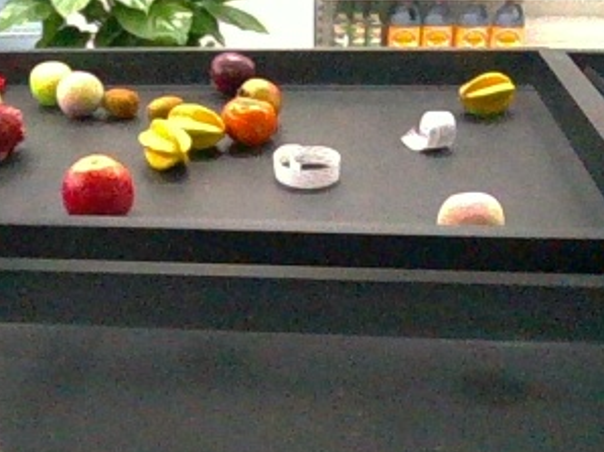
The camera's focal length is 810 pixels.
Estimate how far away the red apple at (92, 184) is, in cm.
103.3
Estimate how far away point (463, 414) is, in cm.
73.6
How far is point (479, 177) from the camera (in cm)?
116.1
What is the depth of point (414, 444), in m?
0.70
